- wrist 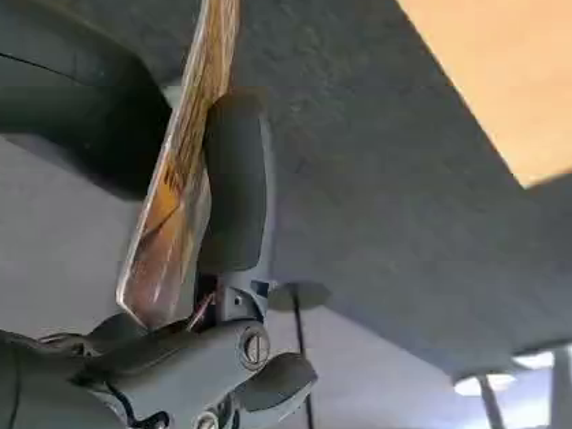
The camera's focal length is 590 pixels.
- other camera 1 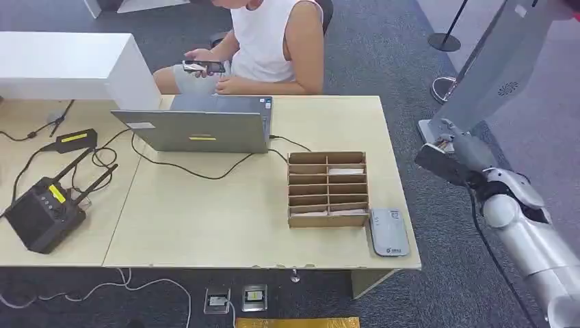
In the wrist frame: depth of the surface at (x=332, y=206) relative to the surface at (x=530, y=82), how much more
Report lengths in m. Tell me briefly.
Roughly 1.54 m farther from the camera.
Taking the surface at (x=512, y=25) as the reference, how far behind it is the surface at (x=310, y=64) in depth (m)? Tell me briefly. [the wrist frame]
The surface at (x=310, y=64) is 1.04 m farther back.
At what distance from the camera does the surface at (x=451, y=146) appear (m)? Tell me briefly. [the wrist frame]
Roughly 1.75 m from the viewpoint.
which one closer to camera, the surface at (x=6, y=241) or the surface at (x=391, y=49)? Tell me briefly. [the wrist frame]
The surface at (x=391, y=49) is the nearer one.
